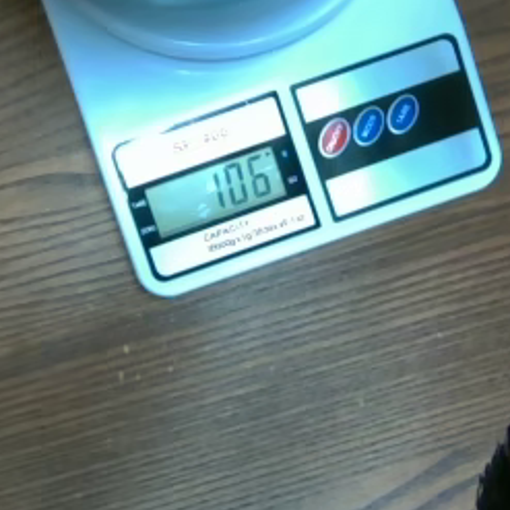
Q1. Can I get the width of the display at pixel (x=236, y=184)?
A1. 21mm.

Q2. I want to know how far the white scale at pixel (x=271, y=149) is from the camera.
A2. 260mm.

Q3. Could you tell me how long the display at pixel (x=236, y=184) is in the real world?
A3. 50mm.

